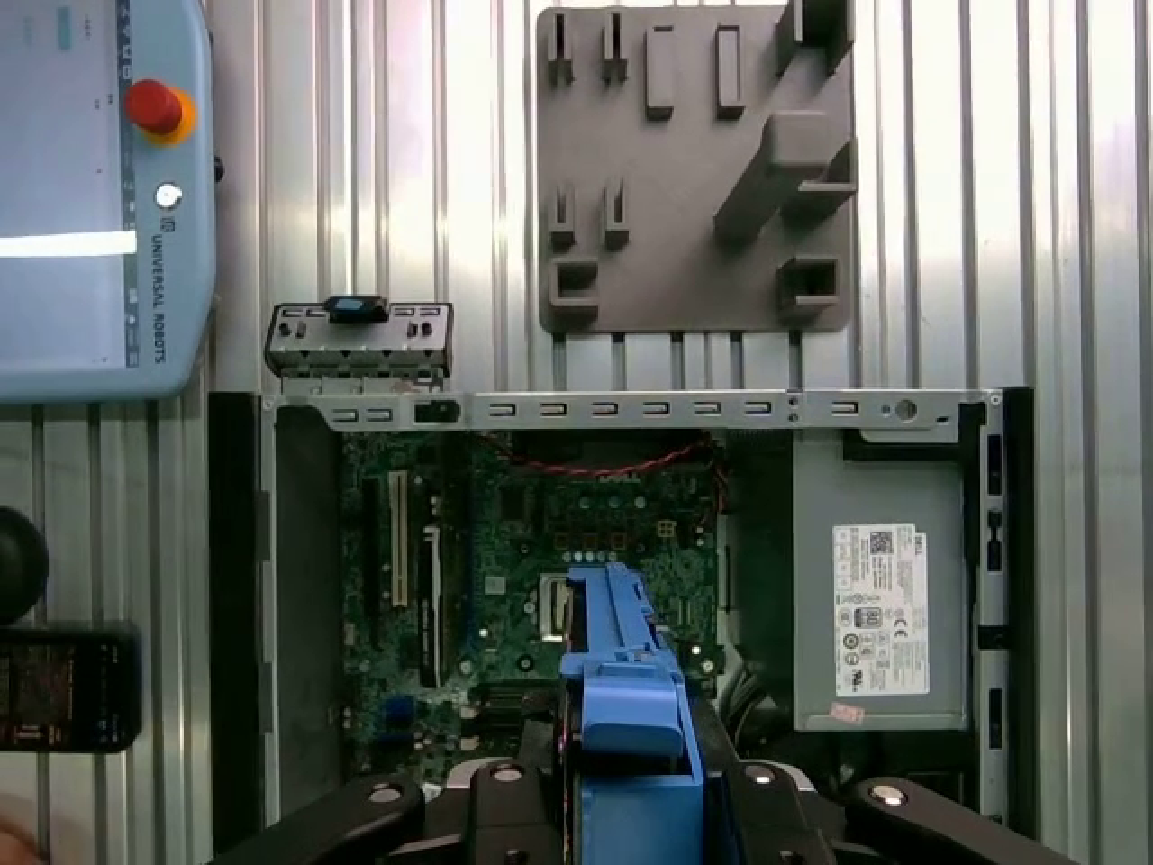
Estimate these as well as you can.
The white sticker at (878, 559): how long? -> 77mm
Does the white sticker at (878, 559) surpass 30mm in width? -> Yes
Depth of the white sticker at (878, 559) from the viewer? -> 321mm
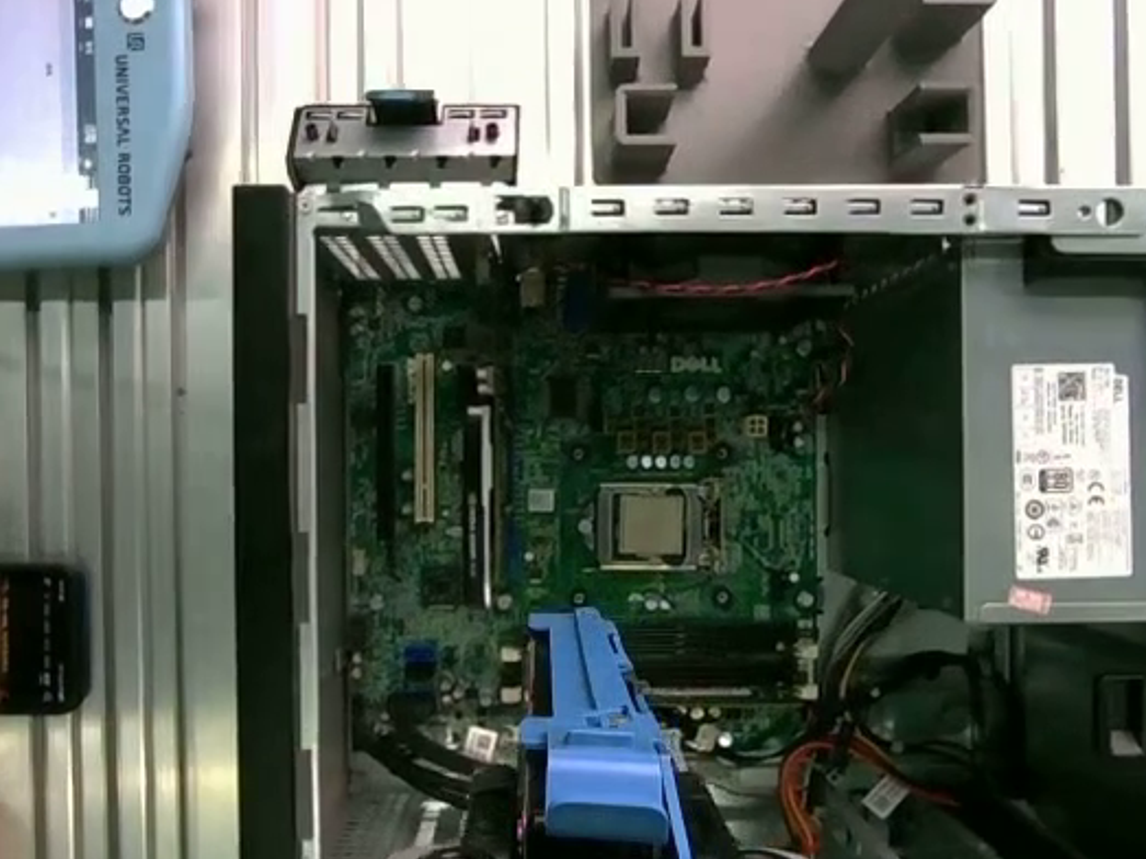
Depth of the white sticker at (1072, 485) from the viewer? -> 310mm
